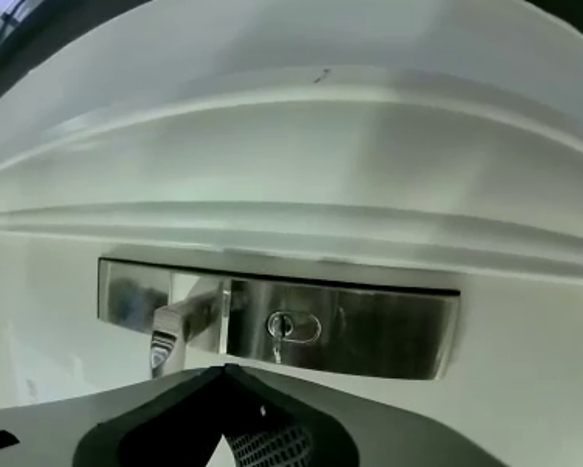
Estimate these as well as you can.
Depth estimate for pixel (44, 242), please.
19.3 centimeters.

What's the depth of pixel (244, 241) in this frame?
15.1 centimeters.

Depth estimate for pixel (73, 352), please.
18.0 centimeters.

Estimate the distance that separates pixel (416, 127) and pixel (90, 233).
26.2 centimeters.

